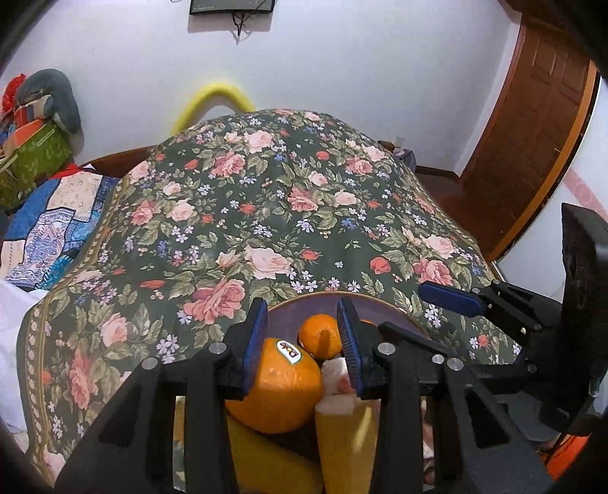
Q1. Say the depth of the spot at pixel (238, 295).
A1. Roughly 204 mm

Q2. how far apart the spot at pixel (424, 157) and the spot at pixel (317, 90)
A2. Roughly 1129 mm

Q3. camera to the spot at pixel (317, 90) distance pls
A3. Roughly 1121 mm

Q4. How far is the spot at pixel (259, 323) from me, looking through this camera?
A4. Roughly 91 mm

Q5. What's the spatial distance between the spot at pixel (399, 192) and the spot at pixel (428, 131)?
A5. Roughly 1564 mm

